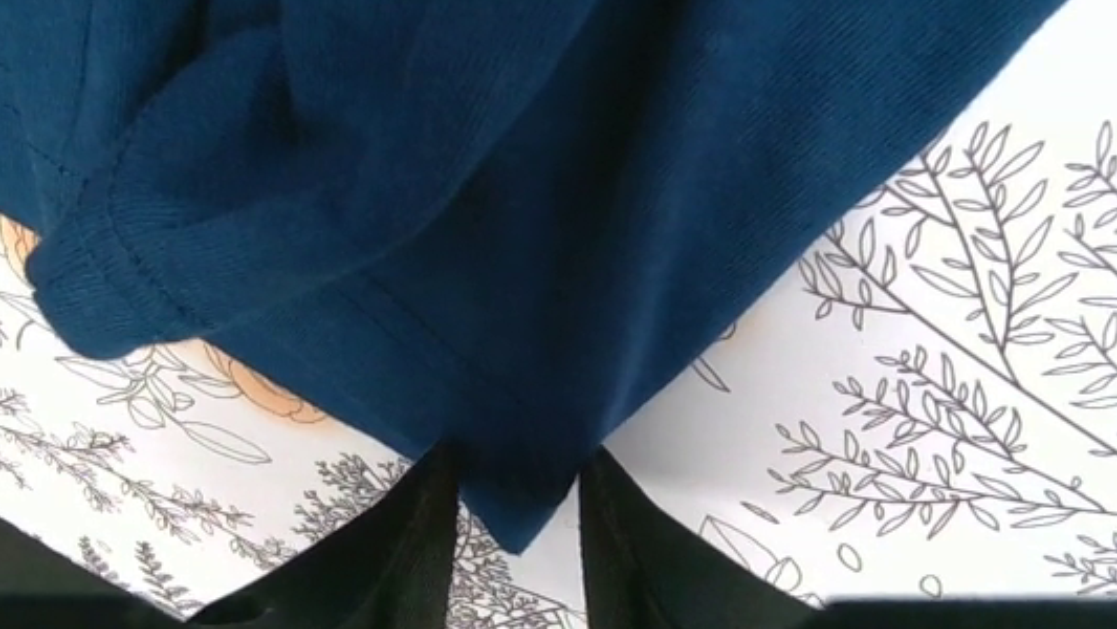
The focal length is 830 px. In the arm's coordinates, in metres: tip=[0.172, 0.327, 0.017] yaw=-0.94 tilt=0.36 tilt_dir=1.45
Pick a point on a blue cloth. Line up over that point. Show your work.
Blue cloth: at (443, 124)
Where the gripper would land: (516, 454)
Error right in the image ~ 0.000 m
Error up in the image ~ 0.072 m
Image right, in the arm's axes = (cos(yaw), sin(yaw)) = (cos(-0.94), sin(-0.94)) = (0.590, -0.808)
Image up, in the arm's axes = (-sin(yaw), cos(yaw)) = (0.808, 0.590)
Move = error right * image right + error up * image up = 0.000 * (0.590, -0.808) + 0.072 * (0.808, 0.590) = (0.058, 0.042) m
New position = tip + move = (0.172, 0.327) + (0.058, 0.042) = (0.230, 0.369) m
Distance to move = sqrt(0.058**2 + 0.042**2) = 0.072 m
Lined up already (within 0.02 m)? 0.072 >= 0.02, so no
